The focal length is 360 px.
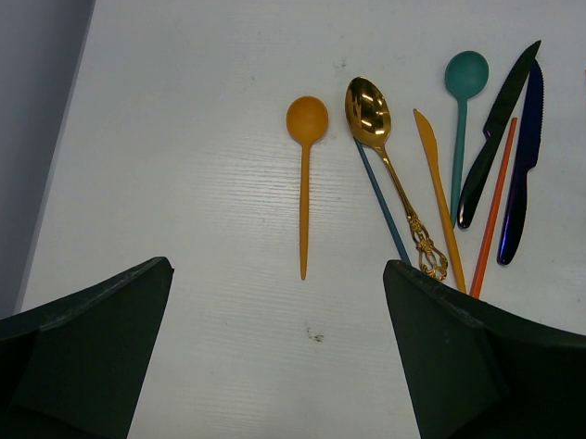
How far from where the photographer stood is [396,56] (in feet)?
1.236

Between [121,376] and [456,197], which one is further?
[456,197]

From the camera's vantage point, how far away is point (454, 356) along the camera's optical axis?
8.6 cm

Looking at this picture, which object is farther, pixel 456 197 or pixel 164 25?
pixel 164 25

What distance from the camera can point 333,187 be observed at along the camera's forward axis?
1.152 ft

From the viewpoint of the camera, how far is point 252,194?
35.4cm

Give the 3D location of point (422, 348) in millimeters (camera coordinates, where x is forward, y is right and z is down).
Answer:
(107, 39, 39)

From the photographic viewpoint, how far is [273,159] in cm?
36.1

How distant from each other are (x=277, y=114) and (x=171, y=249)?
17.2 cm

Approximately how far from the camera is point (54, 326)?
0.255 feet

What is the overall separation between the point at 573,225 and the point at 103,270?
444 millimetres

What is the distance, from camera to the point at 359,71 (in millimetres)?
376

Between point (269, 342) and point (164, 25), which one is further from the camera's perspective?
point (164, 25)

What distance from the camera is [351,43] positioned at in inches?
15.08

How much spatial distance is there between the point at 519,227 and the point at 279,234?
22.1 centimetres

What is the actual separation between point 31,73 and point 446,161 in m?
0.432

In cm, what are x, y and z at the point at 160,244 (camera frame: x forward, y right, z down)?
(34.9, -12.8, 2.4)

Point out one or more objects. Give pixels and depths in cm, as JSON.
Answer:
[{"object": "orange spoon", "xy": [305, 173], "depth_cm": 35.3}]
